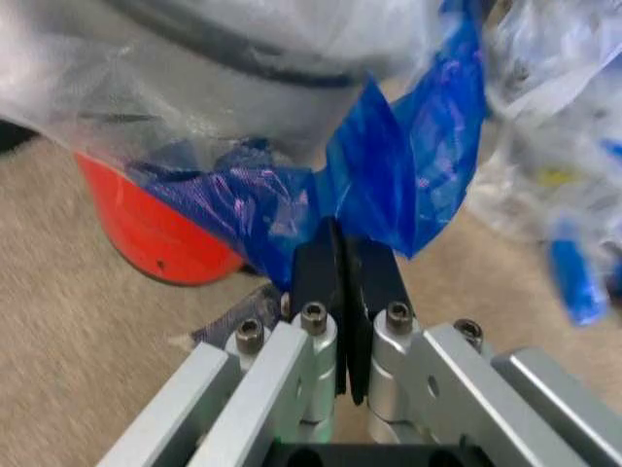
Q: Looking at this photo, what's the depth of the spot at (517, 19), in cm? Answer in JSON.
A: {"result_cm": 53.2}
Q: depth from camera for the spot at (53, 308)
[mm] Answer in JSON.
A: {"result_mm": 374}
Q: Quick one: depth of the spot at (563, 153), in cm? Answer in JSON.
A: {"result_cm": 49.7}
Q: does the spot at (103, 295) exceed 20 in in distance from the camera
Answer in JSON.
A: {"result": false}
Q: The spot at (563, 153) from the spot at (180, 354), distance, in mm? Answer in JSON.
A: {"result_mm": 606}
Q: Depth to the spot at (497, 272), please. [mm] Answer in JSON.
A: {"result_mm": 506}
